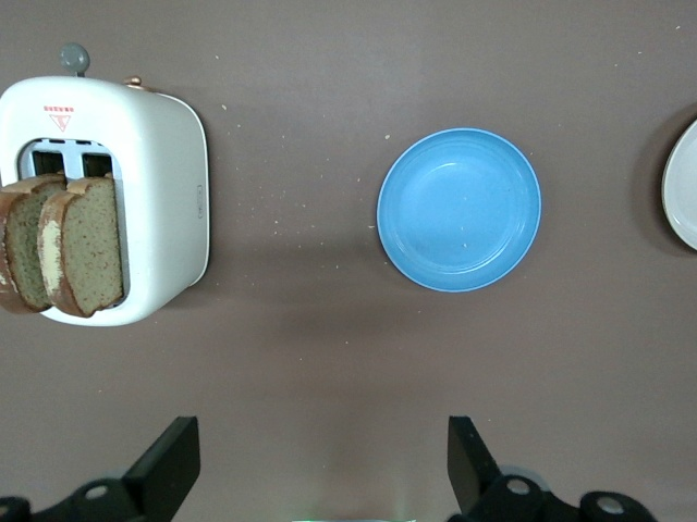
| the blue plate or the white toaster farther away | The blue plate. |
| width (the blue plate) | 201 mm. |
